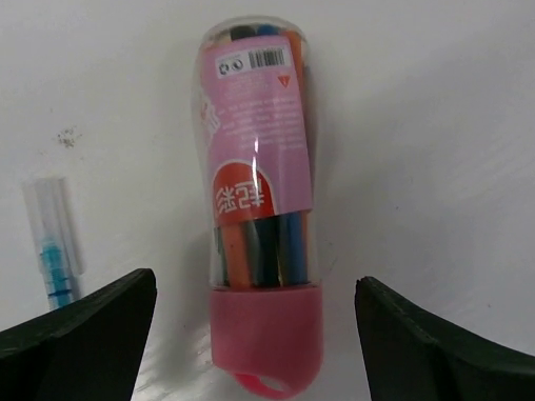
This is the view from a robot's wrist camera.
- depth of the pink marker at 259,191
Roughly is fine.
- 14 centimetres
